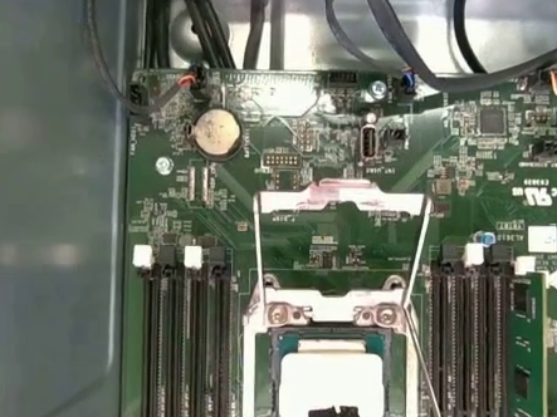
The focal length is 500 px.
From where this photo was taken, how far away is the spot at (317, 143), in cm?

Estimated at 22.3 cm.

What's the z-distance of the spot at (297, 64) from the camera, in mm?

Somewhere near 240 mm.

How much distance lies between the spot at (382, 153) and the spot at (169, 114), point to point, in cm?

The distance is about 9.6 cm.

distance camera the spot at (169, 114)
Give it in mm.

Depth: 226 mm.

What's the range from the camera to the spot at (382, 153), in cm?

Approximately 22.1 cm.

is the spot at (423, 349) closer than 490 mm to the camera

yes

